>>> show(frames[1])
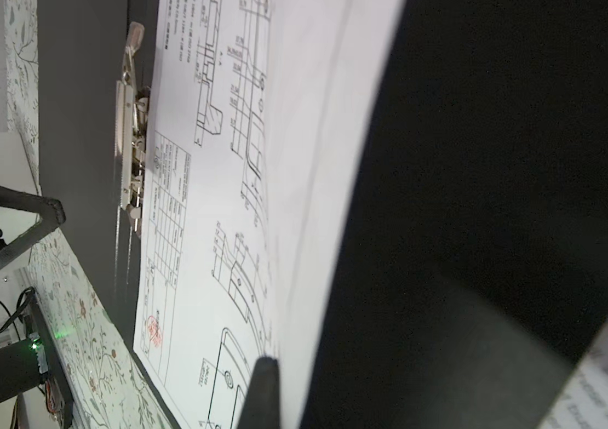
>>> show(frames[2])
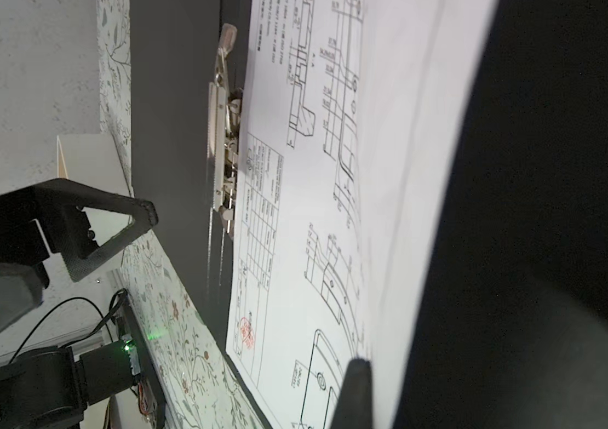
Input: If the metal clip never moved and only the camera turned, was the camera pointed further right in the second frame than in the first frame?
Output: No
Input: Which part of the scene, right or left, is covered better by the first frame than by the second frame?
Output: Right
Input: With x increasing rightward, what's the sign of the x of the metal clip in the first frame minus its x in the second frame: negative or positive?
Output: Negative
